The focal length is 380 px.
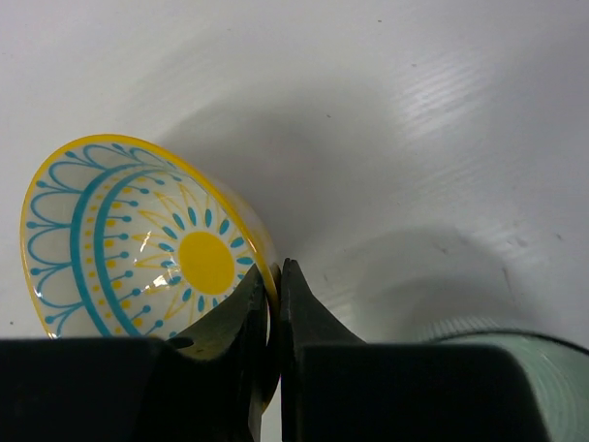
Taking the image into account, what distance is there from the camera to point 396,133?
0.169 meters

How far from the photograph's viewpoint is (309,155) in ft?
0.583

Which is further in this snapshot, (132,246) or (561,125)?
(132,246)

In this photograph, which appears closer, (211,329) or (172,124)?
(211,329)

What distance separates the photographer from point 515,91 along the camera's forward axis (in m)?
0.157

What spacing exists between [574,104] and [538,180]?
0.033 m

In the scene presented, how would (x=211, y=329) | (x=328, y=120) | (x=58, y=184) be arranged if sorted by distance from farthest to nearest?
(x=328, y=120) → (x=58, y=184) → (x=211, y=329)

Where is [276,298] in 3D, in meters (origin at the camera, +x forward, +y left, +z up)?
(0.115, 0.005, -0.023)

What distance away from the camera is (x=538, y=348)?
17.3cm

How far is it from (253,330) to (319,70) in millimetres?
125

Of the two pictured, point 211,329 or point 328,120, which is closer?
point 211,329

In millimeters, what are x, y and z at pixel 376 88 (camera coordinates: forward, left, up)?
(166, -35, 57)

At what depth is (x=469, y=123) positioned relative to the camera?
163 mm

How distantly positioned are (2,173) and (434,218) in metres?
0.231

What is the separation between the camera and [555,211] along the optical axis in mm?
166

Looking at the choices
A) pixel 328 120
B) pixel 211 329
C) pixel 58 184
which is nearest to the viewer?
pixel 211 329

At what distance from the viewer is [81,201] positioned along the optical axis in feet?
0.524

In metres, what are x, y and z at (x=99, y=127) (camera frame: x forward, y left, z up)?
(0.193, 0.100, 0.048)

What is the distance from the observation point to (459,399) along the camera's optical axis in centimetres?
3.0

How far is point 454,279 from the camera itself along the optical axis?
0.180m

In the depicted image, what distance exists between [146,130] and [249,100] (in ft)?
0.180

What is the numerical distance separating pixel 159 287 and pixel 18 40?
143 mm
